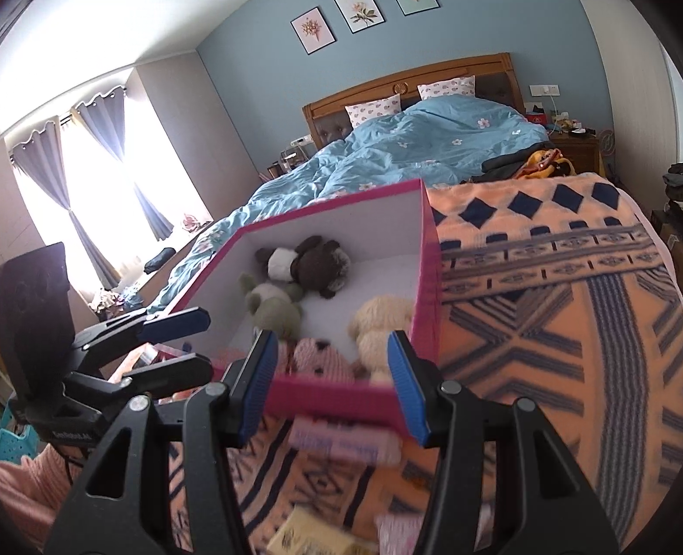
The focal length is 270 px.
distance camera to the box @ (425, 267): 18.6 centimetres.
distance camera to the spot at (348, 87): 181.4 centimetres.
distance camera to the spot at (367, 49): 151.5 centimetres.
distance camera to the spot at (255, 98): 217.6 centimetres.
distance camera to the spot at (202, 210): 232.4 centimetres.
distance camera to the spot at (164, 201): 211.7 centimetres.
